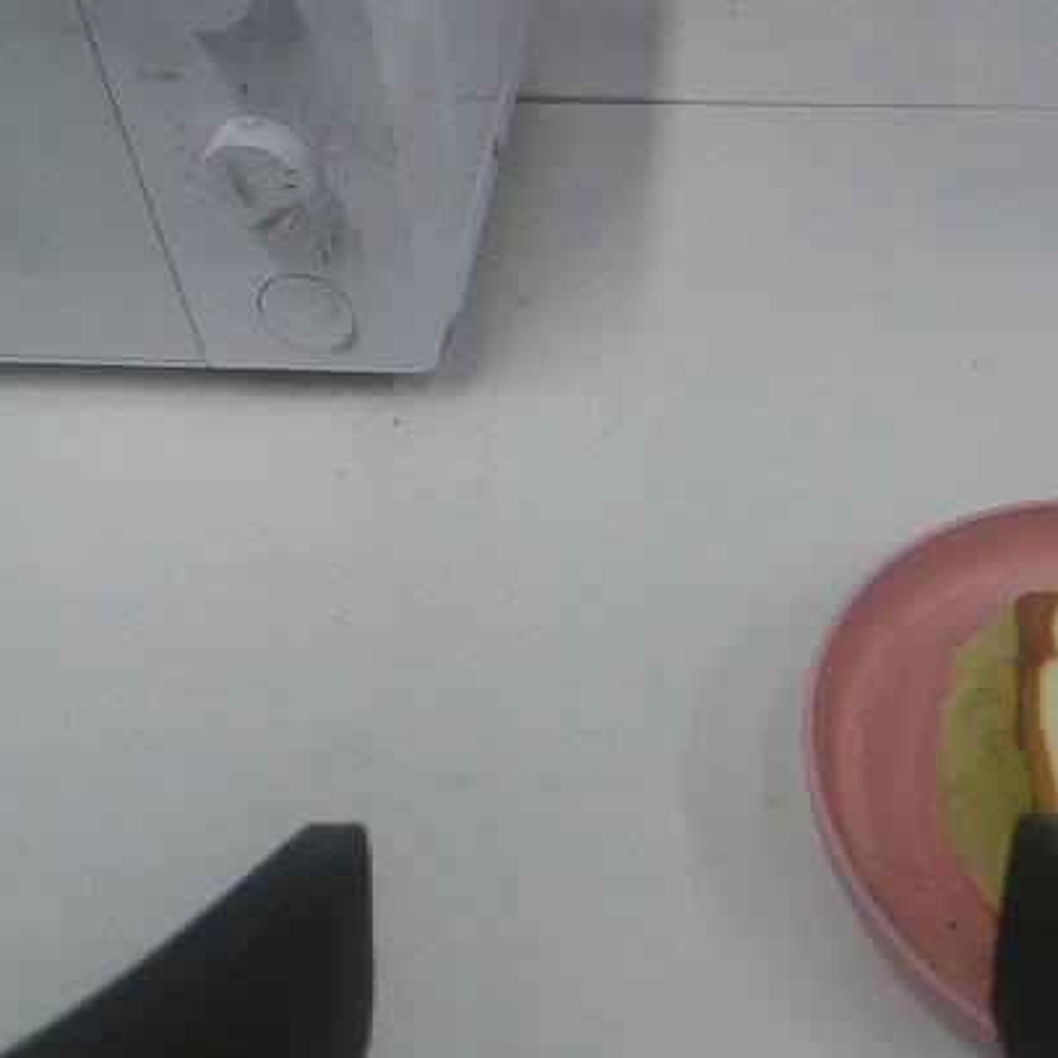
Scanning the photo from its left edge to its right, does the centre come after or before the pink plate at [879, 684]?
before
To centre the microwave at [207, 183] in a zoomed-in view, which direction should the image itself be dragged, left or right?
right
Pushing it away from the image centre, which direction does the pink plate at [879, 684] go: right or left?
right
